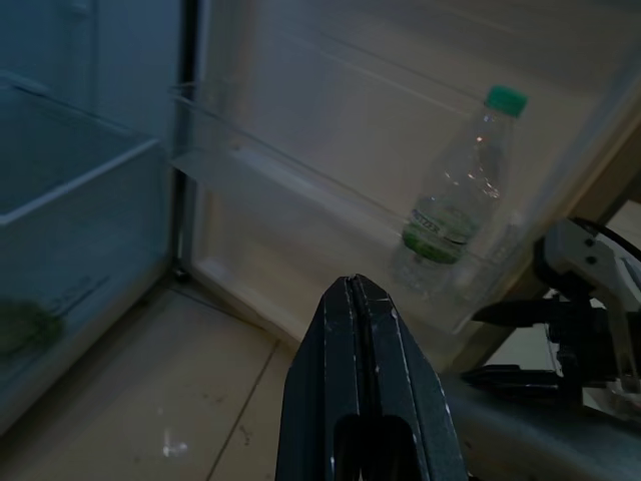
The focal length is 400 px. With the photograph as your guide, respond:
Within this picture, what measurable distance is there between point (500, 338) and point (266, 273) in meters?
0.379

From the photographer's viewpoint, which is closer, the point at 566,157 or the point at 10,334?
the point at 566,157

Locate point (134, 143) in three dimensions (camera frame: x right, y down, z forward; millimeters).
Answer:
(-278, -144, 590)

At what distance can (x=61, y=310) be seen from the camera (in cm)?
54.9

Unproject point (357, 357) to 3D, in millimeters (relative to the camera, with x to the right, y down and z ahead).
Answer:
(6, 22, 75)

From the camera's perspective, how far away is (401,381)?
70 millimetres

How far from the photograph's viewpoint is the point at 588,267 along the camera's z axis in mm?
280

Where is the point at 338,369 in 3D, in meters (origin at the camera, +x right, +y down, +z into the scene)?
(0.003, 0.023, 0.071)

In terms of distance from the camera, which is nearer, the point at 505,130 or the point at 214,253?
the point at 505,130

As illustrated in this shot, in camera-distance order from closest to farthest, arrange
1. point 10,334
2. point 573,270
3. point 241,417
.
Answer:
point 573,270, point 10,334, point 241,417

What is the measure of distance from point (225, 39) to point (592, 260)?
1.468 ft

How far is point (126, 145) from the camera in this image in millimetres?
598

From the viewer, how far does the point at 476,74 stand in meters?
0.381

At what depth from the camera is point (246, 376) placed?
70.3 centimetres

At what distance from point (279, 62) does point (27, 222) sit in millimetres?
339

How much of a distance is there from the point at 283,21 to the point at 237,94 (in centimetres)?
11.1

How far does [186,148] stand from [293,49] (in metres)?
0.206

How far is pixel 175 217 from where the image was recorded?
70.7cm

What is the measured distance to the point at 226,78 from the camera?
51.1 cm

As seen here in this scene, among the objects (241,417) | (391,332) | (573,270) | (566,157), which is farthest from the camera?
(241,417)

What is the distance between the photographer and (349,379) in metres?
0.070

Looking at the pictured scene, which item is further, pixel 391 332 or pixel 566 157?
pixel 566 157

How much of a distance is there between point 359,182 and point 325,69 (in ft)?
0.444
